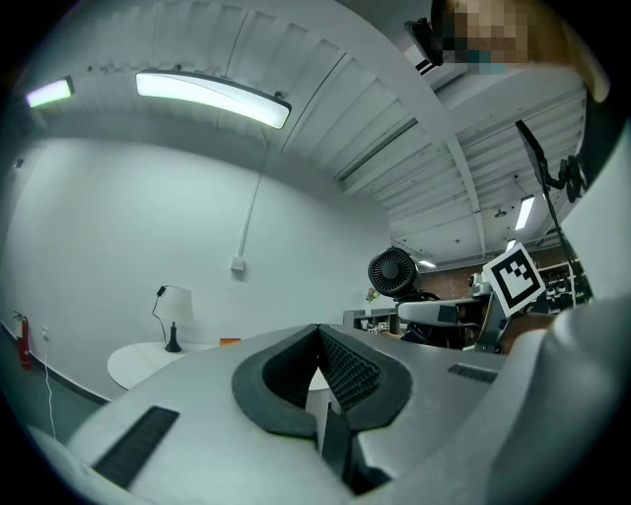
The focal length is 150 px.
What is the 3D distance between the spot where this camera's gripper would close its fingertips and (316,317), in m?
1.241

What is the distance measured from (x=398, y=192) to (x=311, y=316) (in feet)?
6.388

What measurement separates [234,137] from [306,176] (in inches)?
32.94

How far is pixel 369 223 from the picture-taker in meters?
1.895

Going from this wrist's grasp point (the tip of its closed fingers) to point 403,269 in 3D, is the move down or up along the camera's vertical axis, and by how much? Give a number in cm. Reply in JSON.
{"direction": "up", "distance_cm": 2.8}

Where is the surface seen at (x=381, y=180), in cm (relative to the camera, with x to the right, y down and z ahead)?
(82.0, -91.4, 169.0)

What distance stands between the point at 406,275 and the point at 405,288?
19 mm

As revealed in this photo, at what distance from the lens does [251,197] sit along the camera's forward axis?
1.132m

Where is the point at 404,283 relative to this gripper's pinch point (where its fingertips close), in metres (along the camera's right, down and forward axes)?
(0.118, -0.009, 0.082)

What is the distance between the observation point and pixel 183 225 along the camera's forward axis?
32.70 inches

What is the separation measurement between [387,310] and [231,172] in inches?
84.95

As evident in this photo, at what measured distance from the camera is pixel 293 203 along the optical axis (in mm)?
1331

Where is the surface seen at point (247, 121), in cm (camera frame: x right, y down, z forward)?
(-62.9, -120.2, 102.1)

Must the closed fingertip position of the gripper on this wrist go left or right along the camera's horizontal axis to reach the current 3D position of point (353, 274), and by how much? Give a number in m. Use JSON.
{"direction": "right", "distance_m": 0.389}

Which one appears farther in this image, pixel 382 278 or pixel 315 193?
pixel 315 193

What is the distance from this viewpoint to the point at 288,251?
48.04 inches

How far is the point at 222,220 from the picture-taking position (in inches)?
38.73

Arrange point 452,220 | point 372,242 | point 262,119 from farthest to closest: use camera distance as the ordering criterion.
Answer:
1. point 452,220
2. point 372,242
3. point 262,119

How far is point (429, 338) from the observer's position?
0.512 feet

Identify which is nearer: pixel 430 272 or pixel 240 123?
pixel 240 123

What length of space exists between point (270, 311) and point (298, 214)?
86.7 centimetres

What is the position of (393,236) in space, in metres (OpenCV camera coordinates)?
(1.775, -0.378, 3.165)

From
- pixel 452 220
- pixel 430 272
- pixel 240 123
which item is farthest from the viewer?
pixel 430 272

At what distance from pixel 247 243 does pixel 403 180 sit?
1.916 meters

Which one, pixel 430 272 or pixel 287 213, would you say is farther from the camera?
pixel 430 272

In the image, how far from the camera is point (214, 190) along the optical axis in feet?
3.205

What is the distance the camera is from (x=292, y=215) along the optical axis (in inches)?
51.32
